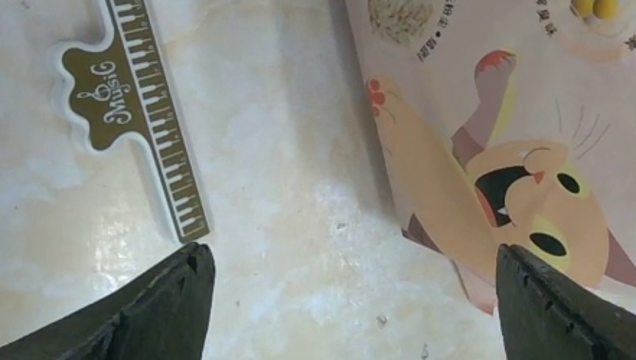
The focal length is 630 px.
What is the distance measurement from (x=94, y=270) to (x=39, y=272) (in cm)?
2.2

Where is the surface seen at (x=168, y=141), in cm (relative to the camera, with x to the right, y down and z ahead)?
(-6.4, -1.7, 27.4)

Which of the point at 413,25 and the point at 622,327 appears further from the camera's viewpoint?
the point at 413,25

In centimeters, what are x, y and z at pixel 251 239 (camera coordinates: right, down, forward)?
(-3.2, 2.9, 30.5)

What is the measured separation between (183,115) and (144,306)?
184 mm

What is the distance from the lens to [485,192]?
23.2 centimetres

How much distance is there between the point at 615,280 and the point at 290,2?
0.181m

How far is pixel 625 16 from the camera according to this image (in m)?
0.183

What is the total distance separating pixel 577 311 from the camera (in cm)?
9.9

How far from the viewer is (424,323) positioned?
1.163ft

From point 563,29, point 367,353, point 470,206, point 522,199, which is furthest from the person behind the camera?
point 367,353

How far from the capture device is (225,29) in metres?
0.280

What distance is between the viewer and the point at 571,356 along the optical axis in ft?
0.315

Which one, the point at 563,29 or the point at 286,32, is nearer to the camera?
the point at 563,29

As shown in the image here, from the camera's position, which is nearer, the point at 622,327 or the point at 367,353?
the point at 622,327

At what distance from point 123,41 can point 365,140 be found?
0.125m

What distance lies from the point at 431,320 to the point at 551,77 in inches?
7.57

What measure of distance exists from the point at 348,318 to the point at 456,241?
86 mm

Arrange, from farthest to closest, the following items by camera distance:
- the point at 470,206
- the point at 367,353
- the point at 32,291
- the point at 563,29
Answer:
the point at 367,353
the point at 32,291
the point at 470,206
the point at 563,29

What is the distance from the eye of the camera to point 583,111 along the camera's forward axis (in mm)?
198

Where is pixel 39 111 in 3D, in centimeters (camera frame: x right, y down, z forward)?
(-11.3, -2.8, 26.0)

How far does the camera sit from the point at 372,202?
0.326 m

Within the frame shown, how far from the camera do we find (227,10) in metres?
0.278
